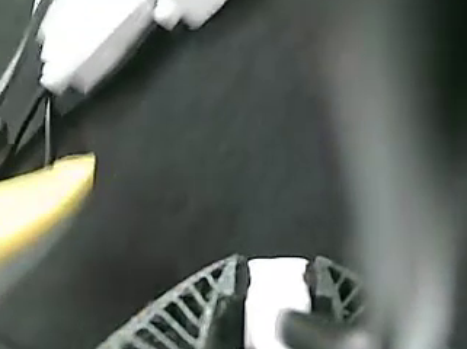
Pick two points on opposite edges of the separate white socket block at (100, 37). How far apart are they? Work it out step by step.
Actual span: about 3.1 cm
Opposite edges: (64, 7), (123, 57)
Span in the image = sqrt((123 - 64)^2 + (57 - 7)^2) = 77 px
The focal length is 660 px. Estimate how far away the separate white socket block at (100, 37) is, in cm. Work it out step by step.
Distance from the camera = focal length * actual span / span in the image = 660 * 3.1 / 77 = 26.6 cm
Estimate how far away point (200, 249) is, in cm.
23.2
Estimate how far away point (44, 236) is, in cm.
18.6
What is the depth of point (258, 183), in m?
0.23
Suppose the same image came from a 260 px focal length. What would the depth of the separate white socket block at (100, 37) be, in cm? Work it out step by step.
Distance from the camera = focal length * actual span / span in the image = 260 * 3.1 / 77 = 10.5 cm
